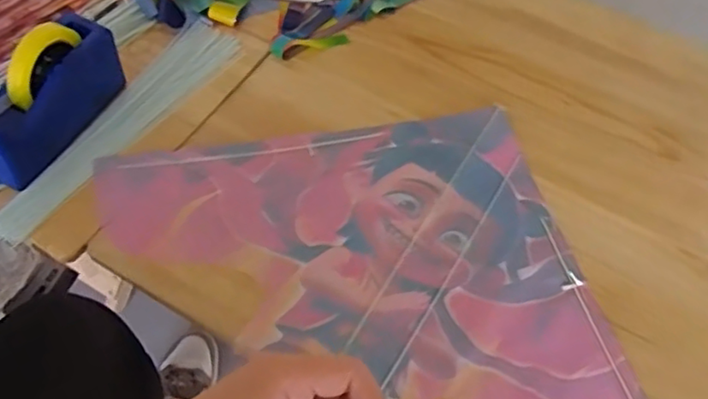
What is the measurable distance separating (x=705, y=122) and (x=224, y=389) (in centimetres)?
76.2

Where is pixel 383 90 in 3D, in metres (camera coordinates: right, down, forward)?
(0.038, -0.146, 0.844)

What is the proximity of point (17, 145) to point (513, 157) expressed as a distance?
580 millimetres

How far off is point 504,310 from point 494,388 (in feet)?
0.283

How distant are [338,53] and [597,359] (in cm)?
50.2

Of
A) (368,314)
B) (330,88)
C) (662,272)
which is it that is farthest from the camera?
(330,88)

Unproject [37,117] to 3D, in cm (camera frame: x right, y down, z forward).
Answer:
(-34.4, -8.9, 66.2)

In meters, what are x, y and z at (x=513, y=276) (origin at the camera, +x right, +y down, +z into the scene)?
(0.175, 0.086, 0.709)

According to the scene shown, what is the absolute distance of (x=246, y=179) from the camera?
747 millimetres

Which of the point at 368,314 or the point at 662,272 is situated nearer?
the point at 368,314

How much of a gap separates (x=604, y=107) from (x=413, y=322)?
0.417m

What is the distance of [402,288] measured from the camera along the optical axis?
2.258 ft

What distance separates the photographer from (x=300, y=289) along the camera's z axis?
67.6 centimetres

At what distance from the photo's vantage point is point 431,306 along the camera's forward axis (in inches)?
26.78

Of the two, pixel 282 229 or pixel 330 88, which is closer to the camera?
pixel 282 229

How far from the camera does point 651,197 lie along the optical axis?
0.797 metres

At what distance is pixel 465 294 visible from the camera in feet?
2.271

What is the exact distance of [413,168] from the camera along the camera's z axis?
77.7 centimetres

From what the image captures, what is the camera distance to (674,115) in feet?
2.801

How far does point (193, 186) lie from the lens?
0.733 metres

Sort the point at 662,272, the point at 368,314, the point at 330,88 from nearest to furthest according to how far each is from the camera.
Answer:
the point at 368,314, the point at 662,272, the point at 330,88

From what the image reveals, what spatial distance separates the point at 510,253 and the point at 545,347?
0.360ft
